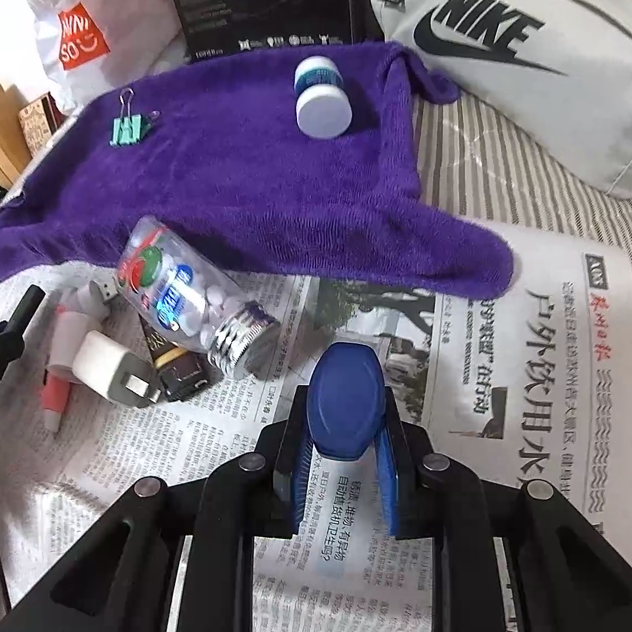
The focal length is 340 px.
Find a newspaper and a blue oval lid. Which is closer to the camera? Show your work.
Newspaper: pixel (526, 384), depth ~ 13.0 cm
Blue oval lid: pixel (347, 387), depth ~ 9.6 cm
Compare the depths: 9.6 < 13.0
Closer to the camera: blue oval lid
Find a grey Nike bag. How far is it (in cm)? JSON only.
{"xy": [567, 62], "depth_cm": 13.7}
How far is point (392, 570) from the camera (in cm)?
10.0
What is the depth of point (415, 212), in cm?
12.7
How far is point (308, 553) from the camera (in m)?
0.105
